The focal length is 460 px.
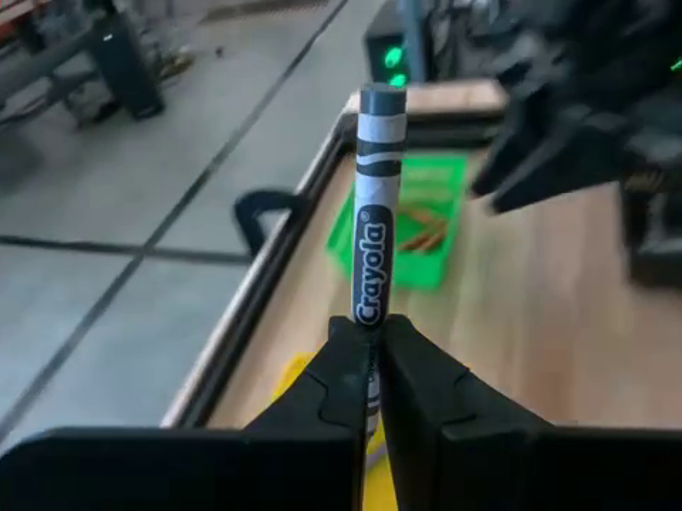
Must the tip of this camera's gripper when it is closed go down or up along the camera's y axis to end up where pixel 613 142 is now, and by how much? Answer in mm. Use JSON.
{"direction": "up", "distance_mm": 84}

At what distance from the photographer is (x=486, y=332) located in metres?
0.391

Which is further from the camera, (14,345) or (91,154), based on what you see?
(91,154)

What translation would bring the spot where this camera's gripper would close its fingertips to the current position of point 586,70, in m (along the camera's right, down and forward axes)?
(0.141, -0.132, 0.171)

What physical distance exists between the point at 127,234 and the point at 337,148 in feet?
6.234

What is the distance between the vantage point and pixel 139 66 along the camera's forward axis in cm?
307.3

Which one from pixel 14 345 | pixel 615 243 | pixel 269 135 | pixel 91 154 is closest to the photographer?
pixel 615 243

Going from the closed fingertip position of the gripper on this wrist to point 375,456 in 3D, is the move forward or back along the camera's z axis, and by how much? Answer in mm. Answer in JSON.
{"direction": "forward", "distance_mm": 224}

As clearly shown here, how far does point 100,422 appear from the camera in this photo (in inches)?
57.57

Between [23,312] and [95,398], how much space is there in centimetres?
73.6

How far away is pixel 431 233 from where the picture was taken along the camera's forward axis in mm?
482

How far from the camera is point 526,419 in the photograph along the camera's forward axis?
0.061m

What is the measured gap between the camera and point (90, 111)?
11.502ft

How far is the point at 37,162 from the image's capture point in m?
3.118

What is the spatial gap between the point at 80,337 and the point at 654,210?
1912 millimetres

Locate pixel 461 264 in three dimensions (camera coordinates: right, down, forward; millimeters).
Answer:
(117, 9, 452)

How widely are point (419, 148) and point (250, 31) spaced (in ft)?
13.179

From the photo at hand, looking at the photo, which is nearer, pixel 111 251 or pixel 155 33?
pixel 111 251

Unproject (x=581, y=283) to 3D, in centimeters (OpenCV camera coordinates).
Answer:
(21.1, 2.4, 40.7)

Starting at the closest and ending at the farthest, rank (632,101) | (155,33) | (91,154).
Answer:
1. (632,101)
2. (91,154)
3. (155,33)

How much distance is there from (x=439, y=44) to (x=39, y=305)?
2.187 metres

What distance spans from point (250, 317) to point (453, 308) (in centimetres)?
19.1

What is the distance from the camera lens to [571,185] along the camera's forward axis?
296 mm

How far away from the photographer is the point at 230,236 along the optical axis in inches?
79.77

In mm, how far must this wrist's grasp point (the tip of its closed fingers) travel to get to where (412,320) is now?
316

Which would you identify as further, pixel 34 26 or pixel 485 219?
pixel 34 26

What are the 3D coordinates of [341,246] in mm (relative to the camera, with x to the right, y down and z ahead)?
(0, -9, 437)
